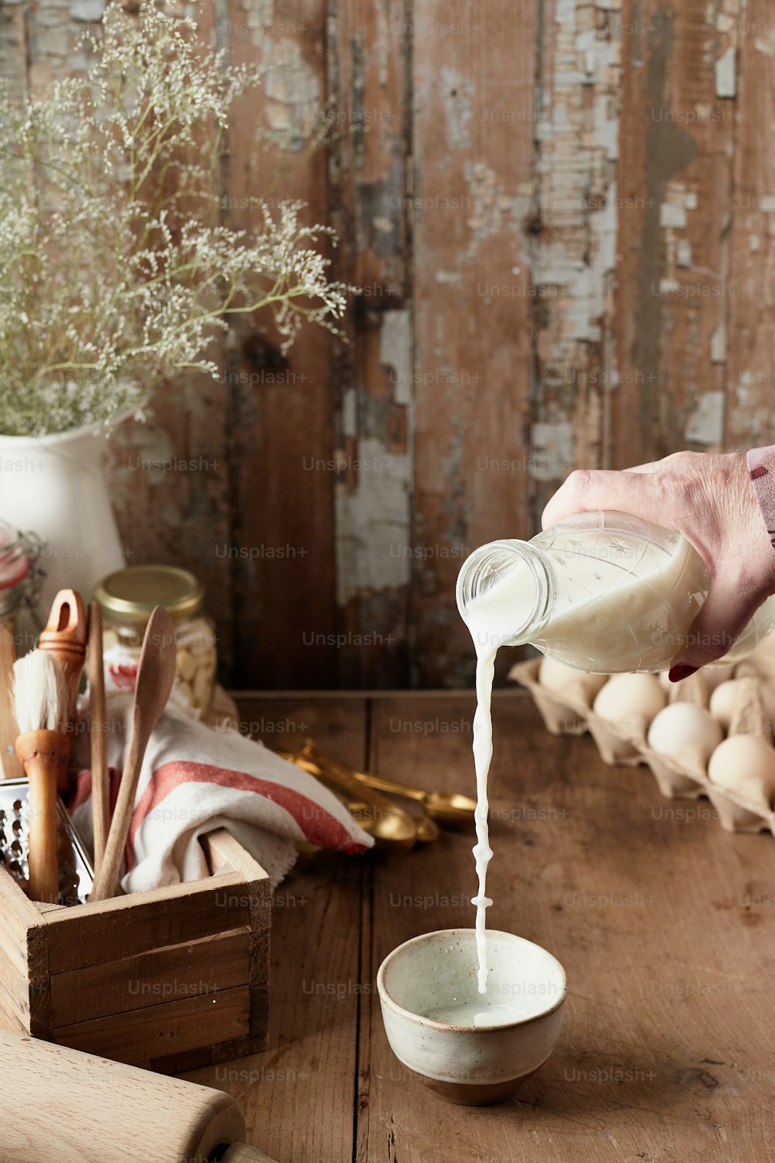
Given 2 m, is the kitchen towel nearer the camera than that?
Yep
how far away is the gold measuring spoon at (430, 800) from the camera in this shot
[meters] Digits only.
1.23
Tell me the distance between the camera and the glass jar with gold lid at (132, 621). [meters] Digits only.
1.22
Would you say the speckled bowl at (456, 983) lies more than 1.9 m from where the camera is?
Nope
